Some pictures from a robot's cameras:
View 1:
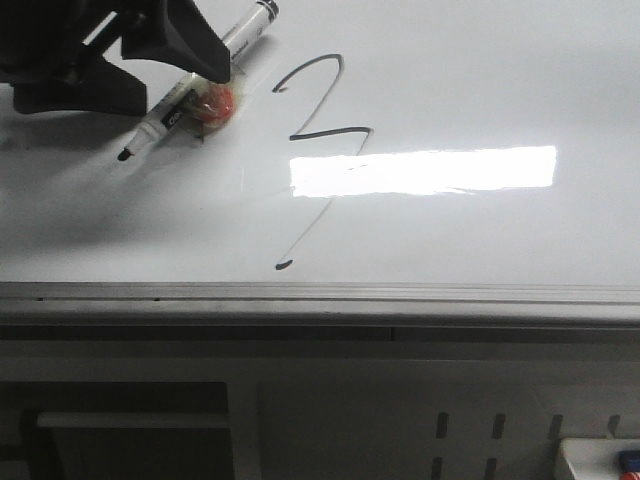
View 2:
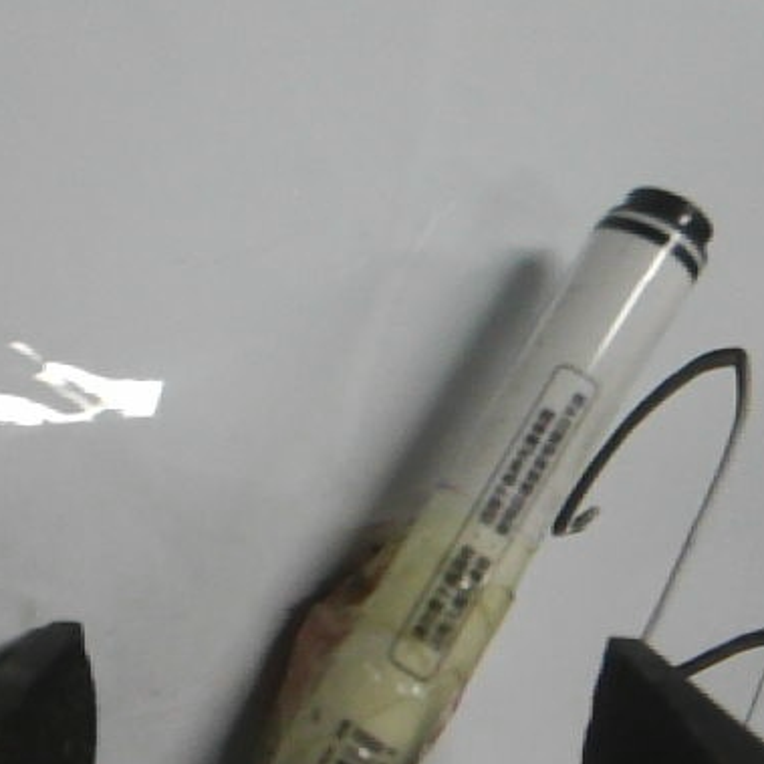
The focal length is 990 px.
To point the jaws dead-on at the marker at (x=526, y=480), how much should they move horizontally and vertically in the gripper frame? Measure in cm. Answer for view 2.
2.3 cm to the right and 2.2 cm up
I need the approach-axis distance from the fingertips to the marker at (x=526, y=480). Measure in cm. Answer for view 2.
approx. 1.4 cm
